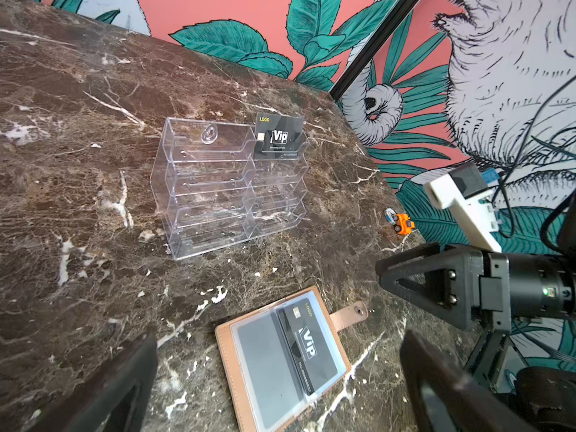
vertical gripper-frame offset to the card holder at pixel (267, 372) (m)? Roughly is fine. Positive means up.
-0.17
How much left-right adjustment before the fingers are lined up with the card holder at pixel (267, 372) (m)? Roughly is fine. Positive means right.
-0.01
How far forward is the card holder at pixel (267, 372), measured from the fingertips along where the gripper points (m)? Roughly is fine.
0.09
